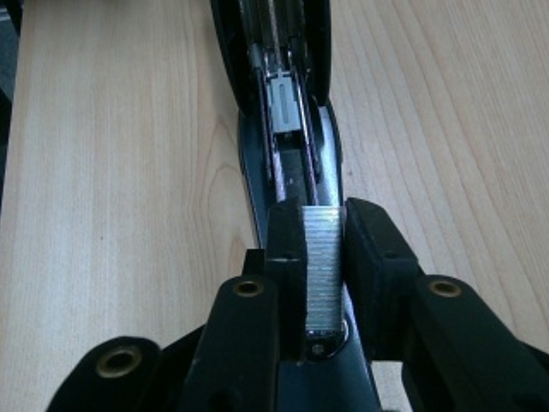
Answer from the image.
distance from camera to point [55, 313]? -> Around 188 millimeters.
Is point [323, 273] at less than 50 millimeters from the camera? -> no
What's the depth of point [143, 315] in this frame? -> I'd say 183 millimeters.
